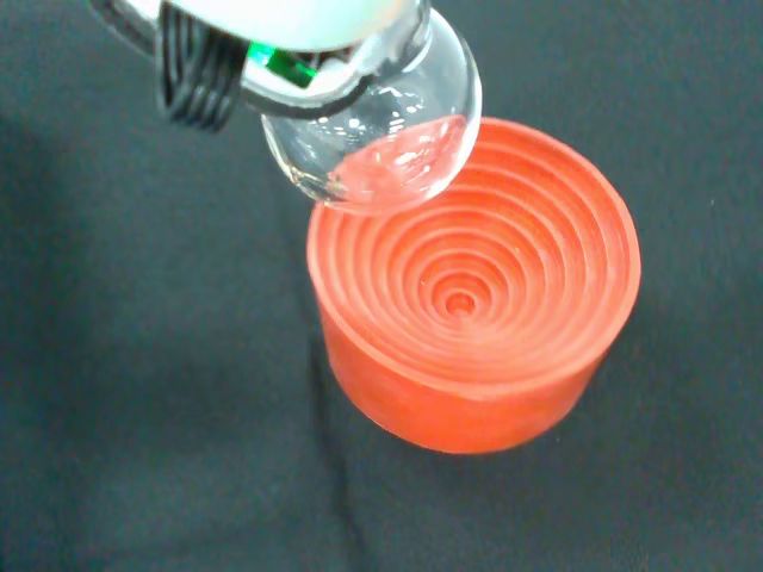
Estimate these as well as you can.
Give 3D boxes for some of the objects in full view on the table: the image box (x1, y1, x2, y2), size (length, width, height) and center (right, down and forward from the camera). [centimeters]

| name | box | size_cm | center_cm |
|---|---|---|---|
| red round flask stand | [308, 118, 641, 454] | [9.3, 8.0, 5.1] | [2.9, 0.7, 22.7] |

